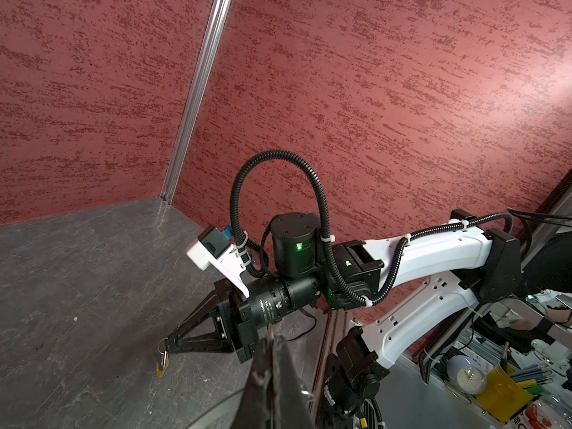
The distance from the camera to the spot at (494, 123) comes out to 617 millimeters.
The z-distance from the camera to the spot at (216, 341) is 296 millimeters.
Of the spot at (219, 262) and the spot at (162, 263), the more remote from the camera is the spot at (162, 263).
